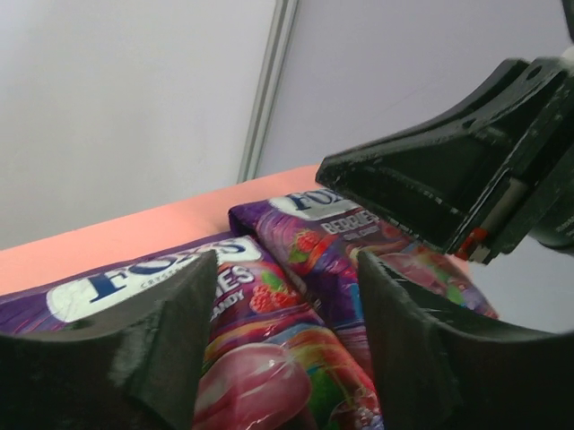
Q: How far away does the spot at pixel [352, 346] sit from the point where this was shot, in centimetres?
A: 15.4 cm
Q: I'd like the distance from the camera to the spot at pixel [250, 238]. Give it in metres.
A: 0.202 m
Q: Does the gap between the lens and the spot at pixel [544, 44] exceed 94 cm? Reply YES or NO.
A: NO
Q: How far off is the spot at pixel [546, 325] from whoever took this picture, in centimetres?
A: 61.1 cm
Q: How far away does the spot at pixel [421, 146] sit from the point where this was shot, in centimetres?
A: 17.5 cm
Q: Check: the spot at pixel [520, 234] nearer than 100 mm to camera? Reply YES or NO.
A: NO
